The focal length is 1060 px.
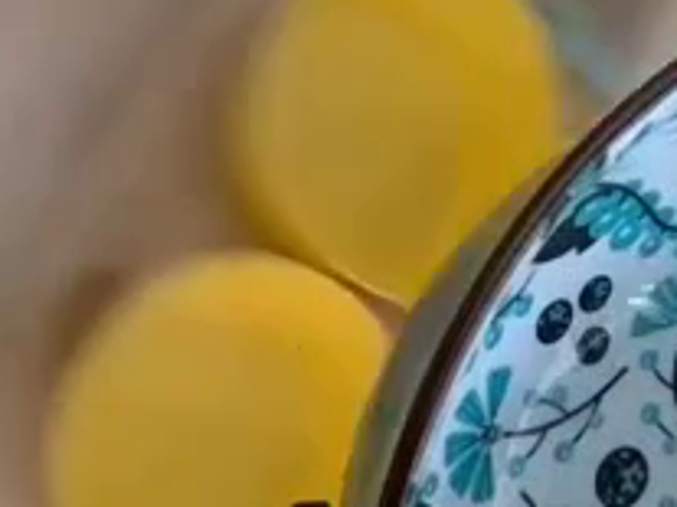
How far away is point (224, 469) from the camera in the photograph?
13.62 inches

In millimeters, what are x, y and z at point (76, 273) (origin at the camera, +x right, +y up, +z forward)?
(-81, -6, 326)

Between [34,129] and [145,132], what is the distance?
36mm

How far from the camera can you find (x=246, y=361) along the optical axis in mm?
345

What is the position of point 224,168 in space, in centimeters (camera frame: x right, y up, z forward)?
(-3.9, 2.7, 35.7)

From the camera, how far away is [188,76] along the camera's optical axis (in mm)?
352

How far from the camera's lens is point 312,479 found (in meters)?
0.36

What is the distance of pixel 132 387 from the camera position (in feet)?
1.08

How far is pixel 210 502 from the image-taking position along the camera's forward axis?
0.34 metres

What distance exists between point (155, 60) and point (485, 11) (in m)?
0.12

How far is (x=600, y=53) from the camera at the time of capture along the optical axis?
46.1cm

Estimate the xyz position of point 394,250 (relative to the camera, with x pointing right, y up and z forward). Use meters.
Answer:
(0.019, 0.000, 0.384)

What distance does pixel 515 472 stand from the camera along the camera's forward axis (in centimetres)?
13.4

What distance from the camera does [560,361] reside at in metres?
0.14
